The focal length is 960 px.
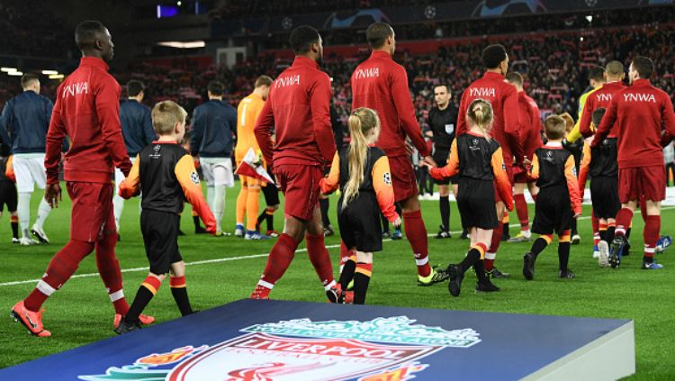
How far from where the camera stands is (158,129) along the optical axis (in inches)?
259

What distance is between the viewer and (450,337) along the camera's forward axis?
206 inches

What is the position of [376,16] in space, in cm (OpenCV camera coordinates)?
(194, -862, 4750)

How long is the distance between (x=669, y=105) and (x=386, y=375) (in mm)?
6151

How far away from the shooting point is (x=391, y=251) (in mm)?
11539

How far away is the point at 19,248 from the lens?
41.8ft

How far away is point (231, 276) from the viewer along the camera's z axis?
9.51 m

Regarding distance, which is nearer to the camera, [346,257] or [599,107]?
[346,257]

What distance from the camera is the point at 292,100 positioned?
737 cm

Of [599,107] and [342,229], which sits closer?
[342,229]

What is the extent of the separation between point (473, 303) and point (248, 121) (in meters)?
6.41

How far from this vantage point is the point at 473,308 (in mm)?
7258

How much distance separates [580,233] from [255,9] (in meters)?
41.2

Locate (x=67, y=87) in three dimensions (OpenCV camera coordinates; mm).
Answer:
(-1914, -726, 6773)

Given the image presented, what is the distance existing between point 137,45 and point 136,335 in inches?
2111

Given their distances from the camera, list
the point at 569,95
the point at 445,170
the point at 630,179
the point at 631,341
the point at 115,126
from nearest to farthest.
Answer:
the point at 631,341
the point at 115,126
the point at 445,170
the point at 630,179
the point at 569,95

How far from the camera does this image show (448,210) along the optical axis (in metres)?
13.1

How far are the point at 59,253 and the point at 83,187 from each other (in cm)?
48

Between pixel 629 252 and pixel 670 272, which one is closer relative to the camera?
pixel 670 272

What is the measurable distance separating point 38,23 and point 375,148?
49461 millimetres

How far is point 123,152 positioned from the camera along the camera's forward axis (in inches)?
259

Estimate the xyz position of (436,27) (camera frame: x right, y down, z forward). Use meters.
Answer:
(4.96, -8.12, 47.72)

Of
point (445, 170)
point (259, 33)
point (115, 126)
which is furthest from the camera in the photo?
point (259, 33)
